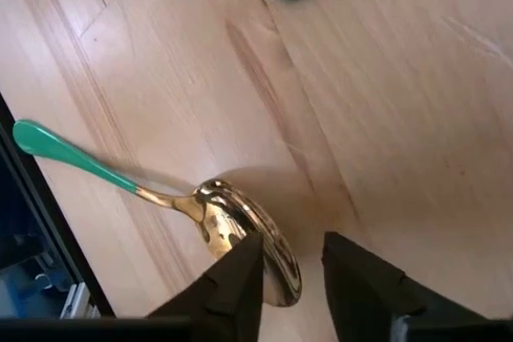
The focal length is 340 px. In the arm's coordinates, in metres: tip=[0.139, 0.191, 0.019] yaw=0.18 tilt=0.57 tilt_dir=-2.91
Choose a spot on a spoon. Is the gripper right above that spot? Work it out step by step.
Spoon: at (235, 225)
Going straight down, the gripper lands at: (319, 223)
Error right in the image ≈ -0.026 m
Error up in the image ≈ -0.001 m
Image right, in the arm's axes = (cos(yaw), sin(yaw)) = (cos(0.18), sin(0.18)) = (0.984, 0.179)
Image up, in the arm's axes = (-sin(yaw), cos(yaw)) = (-0.179, 0.984)
Move = error right × image right + error up × image up = -0.026 × (0.984, 0.179) + (-0.001) × (-0.179, 0.984) = (-0.025, -0.006) m
Target = tip + move = (0.139, 0.191) + (-0.025, -0.006) = (0.114, 0.185) m
Length of the move = √((-0.025)² + (-0.006)²) = 0.026 m
Lined up (within 0.02 m)? 0.026 ≥ 0.02, so no
